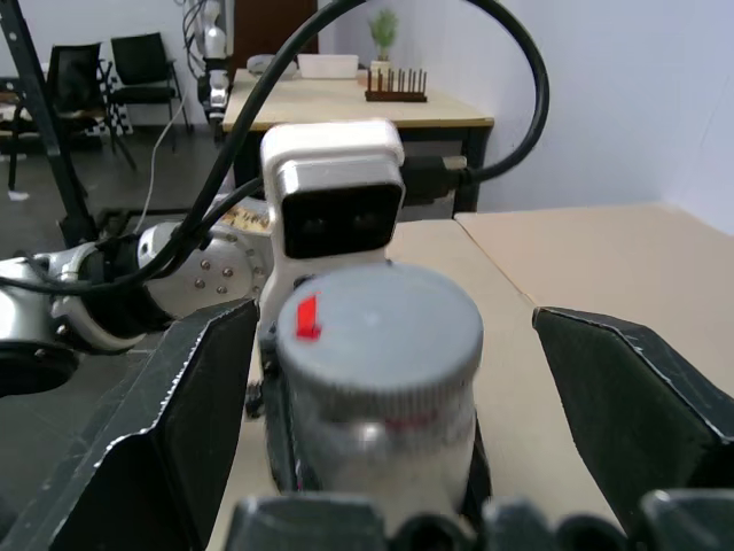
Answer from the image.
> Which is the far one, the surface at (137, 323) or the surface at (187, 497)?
The surface at (137, 323)
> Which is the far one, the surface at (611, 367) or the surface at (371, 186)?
The surface at (371, 186)
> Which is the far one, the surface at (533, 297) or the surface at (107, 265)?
The surface at (533, 297)
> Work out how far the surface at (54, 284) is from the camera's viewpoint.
9.2 inches
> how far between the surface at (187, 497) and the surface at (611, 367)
2.7 inches
